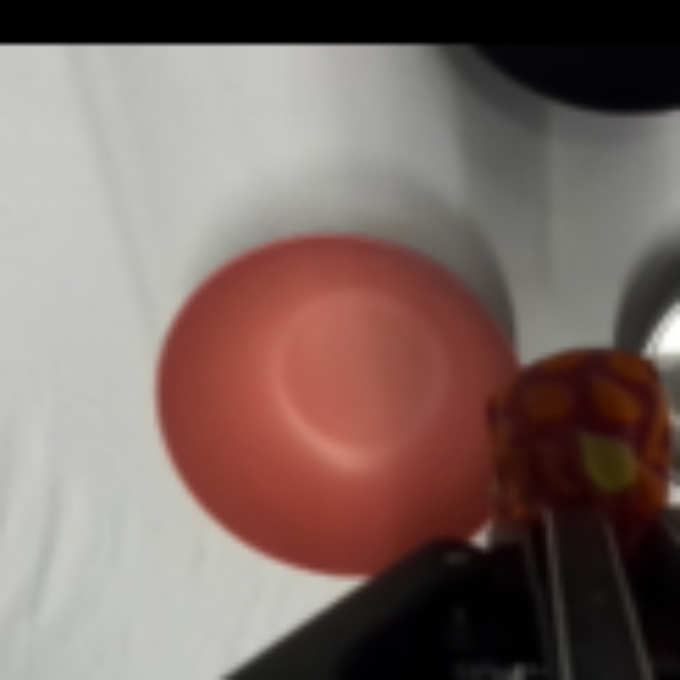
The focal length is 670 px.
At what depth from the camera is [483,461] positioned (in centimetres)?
33.9

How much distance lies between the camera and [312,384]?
368 millimetres

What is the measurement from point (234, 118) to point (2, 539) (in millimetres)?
298

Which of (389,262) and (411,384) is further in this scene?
(411,384)

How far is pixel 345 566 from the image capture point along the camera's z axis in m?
0.34

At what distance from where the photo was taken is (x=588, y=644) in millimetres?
75

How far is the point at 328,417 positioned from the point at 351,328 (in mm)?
53

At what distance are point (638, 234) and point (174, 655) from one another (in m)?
0.39

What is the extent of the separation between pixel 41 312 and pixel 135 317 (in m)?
0.05

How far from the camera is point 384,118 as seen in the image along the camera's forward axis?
1.059 feet

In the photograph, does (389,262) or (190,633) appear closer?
(389,262)

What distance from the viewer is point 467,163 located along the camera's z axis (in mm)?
321

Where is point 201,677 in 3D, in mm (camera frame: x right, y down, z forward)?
(-93, 229, 454)

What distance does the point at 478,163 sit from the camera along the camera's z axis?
32.0 cm

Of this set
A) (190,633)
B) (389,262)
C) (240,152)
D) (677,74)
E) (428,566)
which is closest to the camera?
(428,566)

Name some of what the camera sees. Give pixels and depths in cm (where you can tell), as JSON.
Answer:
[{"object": "black bowl", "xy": [627, 69]}, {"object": "pink bowl", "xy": [340, 439], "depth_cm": 37.5}, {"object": "red ball", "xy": [577, 445], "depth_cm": 11.9}]

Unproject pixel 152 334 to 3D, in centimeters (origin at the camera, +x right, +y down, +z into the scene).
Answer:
(-9.9, -0.2, 38.0)

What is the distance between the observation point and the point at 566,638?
76 millimetres
